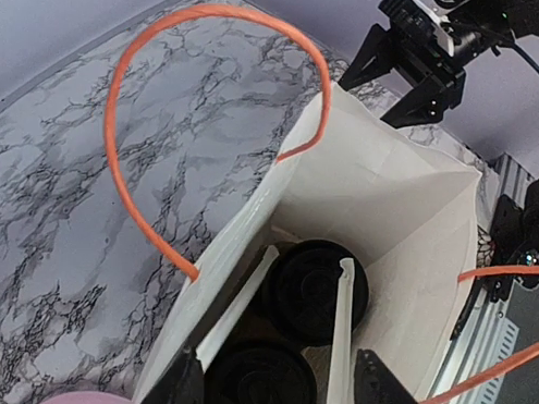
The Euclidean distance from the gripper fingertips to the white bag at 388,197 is 0.192 metres.
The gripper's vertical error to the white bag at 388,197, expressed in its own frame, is 0.035 metres down.
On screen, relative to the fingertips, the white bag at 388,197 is higher.
